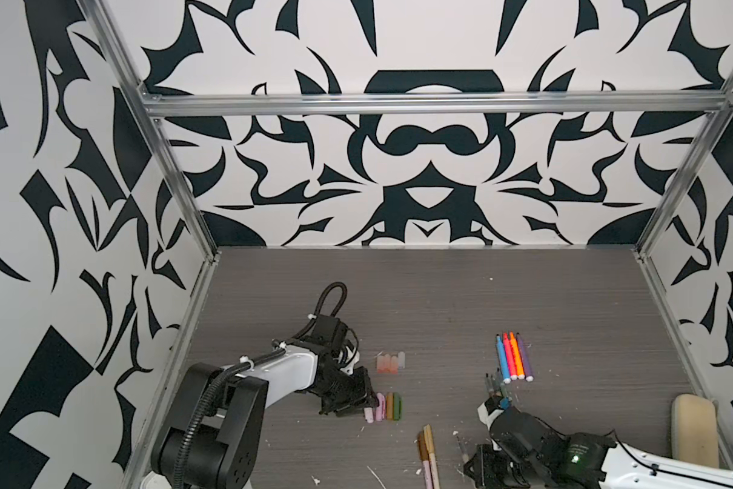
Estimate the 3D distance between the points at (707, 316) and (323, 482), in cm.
89.9
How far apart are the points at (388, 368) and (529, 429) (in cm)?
42.4
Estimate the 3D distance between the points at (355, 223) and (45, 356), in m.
0.723
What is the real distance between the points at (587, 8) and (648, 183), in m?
0.467
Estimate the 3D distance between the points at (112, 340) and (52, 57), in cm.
49.1
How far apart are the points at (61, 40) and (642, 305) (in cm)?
129.3
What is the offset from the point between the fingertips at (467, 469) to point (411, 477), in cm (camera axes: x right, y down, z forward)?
-9.9, 3.1, 4.4
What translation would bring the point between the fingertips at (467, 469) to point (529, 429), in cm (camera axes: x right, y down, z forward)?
6.0, -12.5, -18.7
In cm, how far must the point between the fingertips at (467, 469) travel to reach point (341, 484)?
23.4
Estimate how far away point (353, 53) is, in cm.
88.9
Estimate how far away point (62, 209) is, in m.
0.748
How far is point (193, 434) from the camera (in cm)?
43.2
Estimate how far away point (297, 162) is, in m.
1.076
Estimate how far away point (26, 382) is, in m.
0.677
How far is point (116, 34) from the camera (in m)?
0.846
